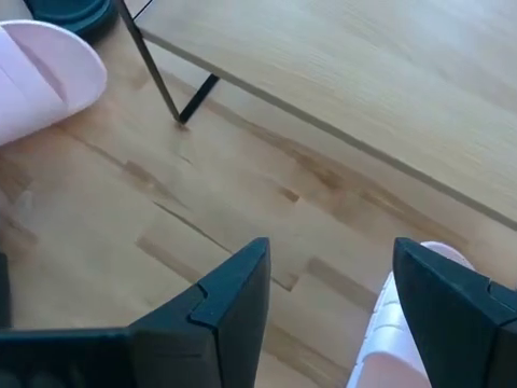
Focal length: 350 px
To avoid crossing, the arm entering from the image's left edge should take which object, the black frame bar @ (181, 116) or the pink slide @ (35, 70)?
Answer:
the pink slide
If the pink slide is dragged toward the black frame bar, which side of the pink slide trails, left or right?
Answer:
left
